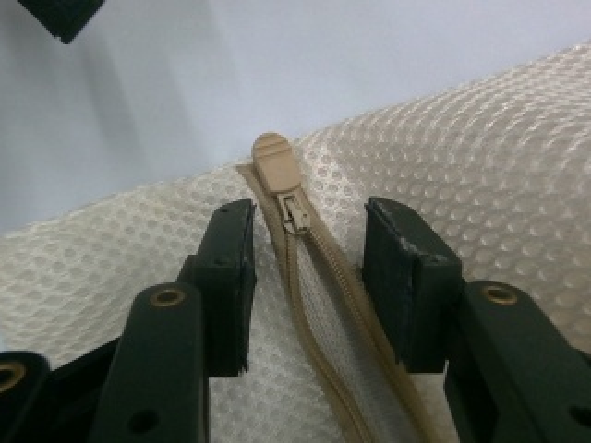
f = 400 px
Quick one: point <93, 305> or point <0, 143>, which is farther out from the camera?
point <0, 143>

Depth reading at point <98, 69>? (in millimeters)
138 mm

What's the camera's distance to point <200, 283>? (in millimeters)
70 mm

